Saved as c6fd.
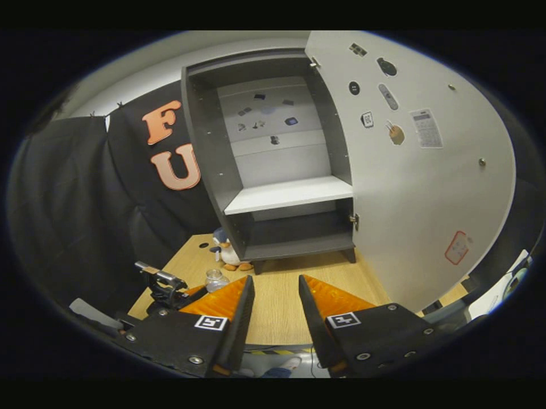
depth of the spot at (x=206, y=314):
74 millimetres.
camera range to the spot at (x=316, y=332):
64 millimetres.
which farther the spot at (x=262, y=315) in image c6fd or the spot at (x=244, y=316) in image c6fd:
The spot at (x=262, y=315) in image c6fd.
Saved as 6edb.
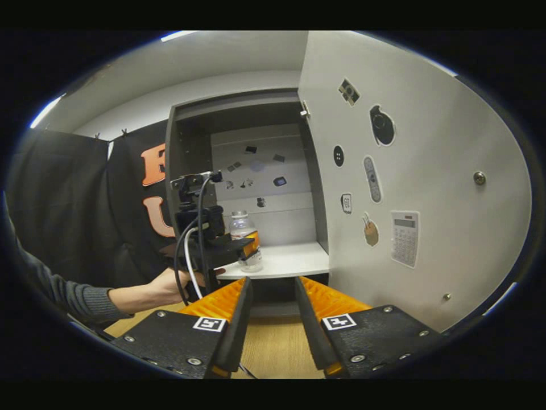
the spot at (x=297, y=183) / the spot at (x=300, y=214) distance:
148 millimetres.
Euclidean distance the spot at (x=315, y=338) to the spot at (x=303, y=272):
418 millimetres.
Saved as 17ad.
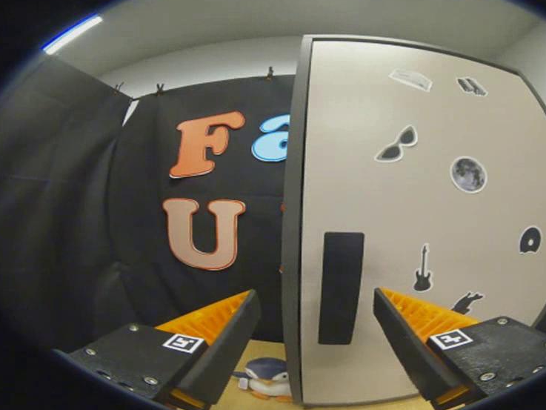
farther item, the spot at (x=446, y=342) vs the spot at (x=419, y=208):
The spot at (x=419, y=208).
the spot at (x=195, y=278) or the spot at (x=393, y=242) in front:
The spot at (x=393, y=242).
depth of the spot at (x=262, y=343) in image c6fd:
309 millimetres.
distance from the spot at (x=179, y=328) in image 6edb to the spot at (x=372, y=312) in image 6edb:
101 millimetres.
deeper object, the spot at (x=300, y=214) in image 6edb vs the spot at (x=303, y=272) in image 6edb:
The spot at (x=300, y=214) in image 6edb.
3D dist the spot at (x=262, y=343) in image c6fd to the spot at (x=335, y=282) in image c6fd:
315 millimetres.
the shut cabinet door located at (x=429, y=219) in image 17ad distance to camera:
182 millimetres.
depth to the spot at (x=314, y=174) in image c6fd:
765 millimetres.
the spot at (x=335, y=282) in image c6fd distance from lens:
462 millimetres.
